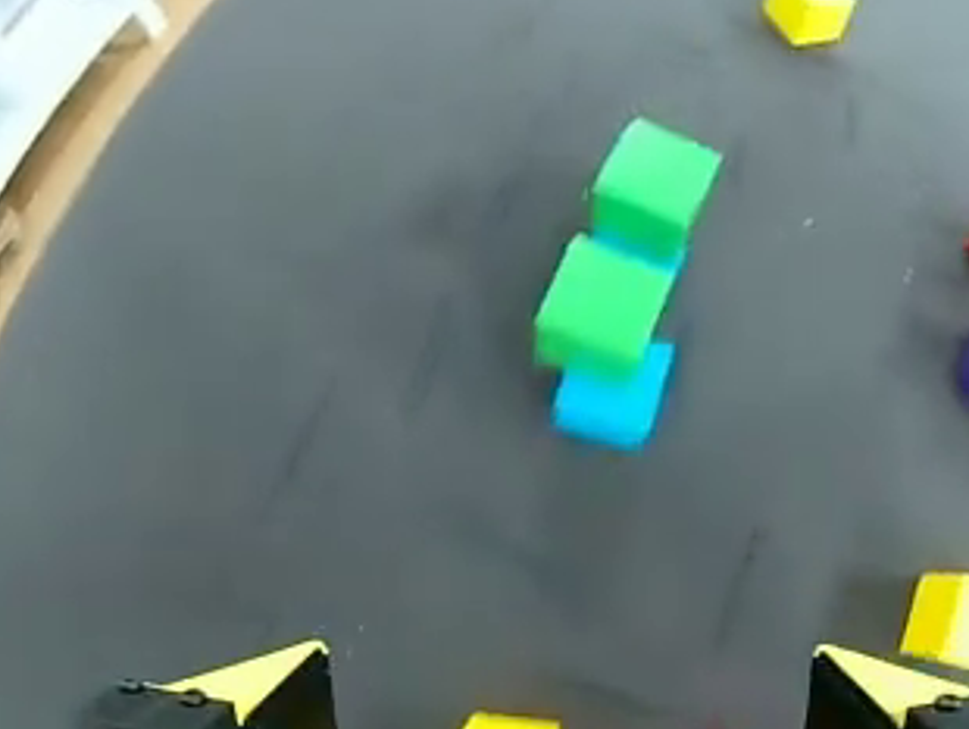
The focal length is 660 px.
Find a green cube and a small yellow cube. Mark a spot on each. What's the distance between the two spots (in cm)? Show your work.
Green cube: at (604, 305), depth ≈ 17.7 cm
Small yellow cube: at (964, 617), depth ≈ 18.6 cm
Offset in the image plane ≈ 15.8 cm
Depth offset = 18.6 - 17.7 = 0.9 cm
Distance = sqrt(offset in the image plane^2 + depth offset^2) = sqrt(15.8^2 + 0.9^2) = 15.8 cm
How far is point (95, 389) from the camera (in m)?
0.224
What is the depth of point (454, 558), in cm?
21.6
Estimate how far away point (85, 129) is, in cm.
106.6
